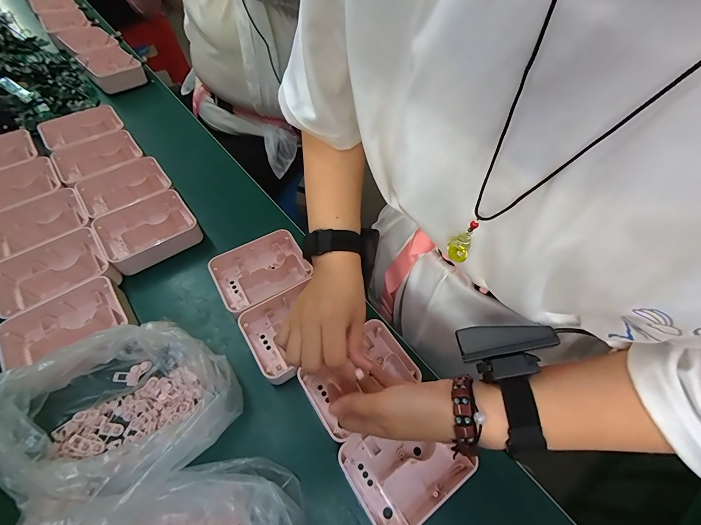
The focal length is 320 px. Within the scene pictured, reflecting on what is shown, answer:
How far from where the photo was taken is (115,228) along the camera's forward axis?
0.491m

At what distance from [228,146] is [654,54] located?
2.899 ft

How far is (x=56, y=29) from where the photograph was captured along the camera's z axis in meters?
0.758

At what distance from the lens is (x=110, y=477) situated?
0.281 meters

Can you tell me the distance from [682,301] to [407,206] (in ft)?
0.534

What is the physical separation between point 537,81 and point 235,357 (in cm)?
42.6

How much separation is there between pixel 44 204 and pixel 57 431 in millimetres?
340

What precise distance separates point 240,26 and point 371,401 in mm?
733

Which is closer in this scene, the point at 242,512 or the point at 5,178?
the point at 242,512

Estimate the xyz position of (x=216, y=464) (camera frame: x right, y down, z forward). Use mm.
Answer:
(-140, 211, 330)

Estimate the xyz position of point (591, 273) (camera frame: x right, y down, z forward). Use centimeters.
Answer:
(13.3, 0.6, 17.5)

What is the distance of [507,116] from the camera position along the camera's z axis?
16.9 cm

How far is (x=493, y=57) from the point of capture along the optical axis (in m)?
0.156

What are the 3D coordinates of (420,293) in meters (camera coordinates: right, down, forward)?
(0.080, 0.036, 0.365)

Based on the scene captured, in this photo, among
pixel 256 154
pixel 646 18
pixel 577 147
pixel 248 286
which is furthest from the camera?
pixel 256 154

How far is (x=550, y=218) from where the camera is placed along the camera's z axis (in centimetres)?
17.8

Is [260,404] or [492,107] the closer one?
[492,107]

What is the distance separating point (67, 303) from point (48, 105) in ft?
1.565

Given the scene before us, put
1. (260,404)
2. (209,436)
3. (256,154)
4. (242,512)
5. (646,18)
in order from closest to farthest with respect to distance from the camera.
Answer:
(646,18)
(242,512)
(209,436)
(260,404)
(256,154)

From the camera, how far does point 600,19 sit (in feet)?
0.420

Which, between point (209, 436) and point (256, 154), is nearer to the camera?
point (209, 436)

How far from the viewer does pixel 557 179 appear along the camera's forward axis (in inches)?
6.60

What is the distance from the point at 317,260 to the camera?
325 mm
